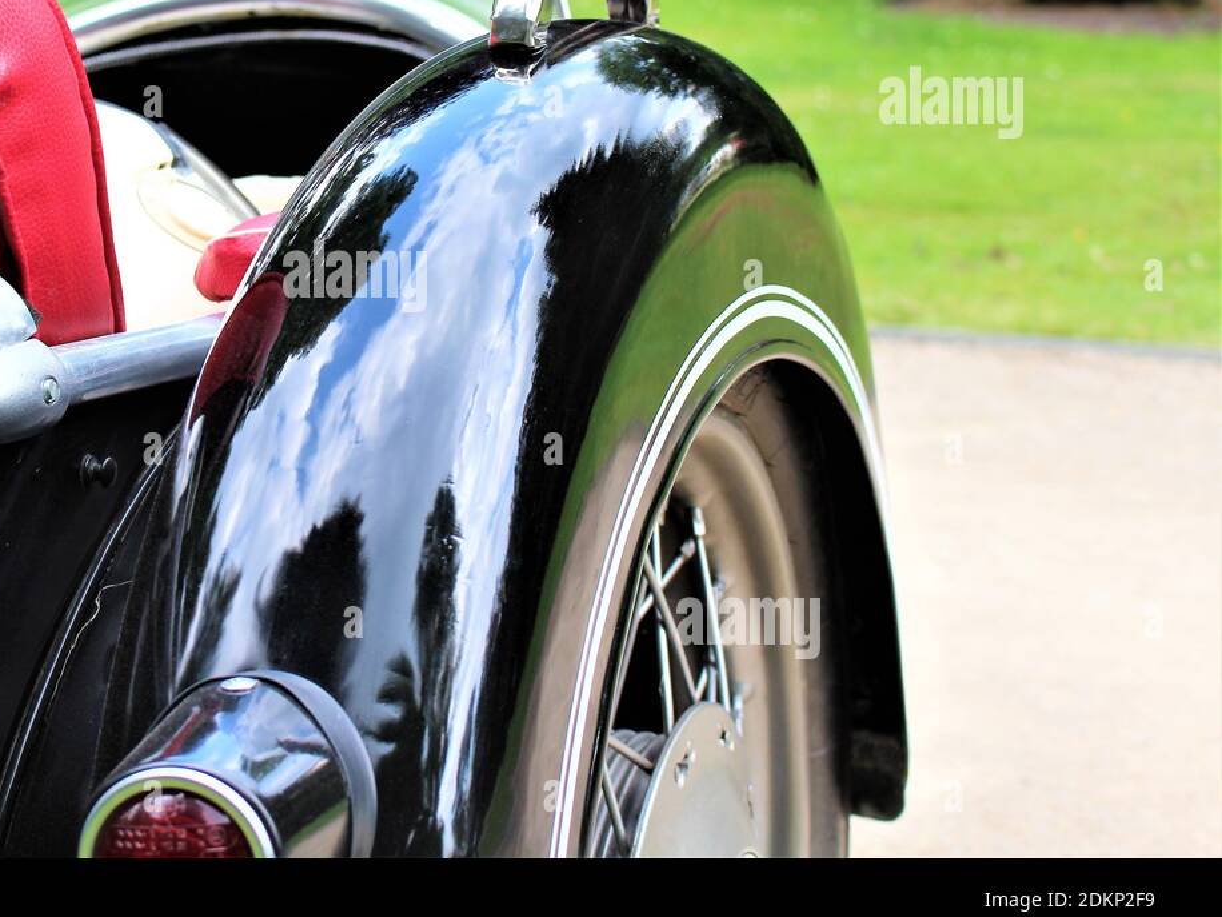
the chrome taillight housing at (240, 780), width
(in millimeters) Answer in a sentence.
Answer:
The chrome taillight housing at (240, 780) has a width of 67 mm.
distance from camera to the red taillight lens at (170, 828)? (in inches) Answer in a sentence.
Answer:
The depth of the red taillight lens at (170, 828) is 41.3 in.
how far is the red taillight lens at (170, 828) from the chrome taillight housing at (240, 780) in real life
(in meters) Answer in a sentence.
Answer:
The distance separating the chrome taillight housing at (240, 780) and the red taillight lens at (170, 828) is roughly 0.032 m.
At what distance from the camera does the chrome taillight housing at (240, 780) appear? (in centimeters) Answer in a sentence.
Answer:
The chrome taillight housing at (240, 780) appears at a camera distance of 105.0 cm.
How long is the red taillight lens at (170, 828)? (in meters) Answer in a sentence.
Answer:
The physical length of the red taillight lens at (170, 828) comes to roughly 0.053 m.
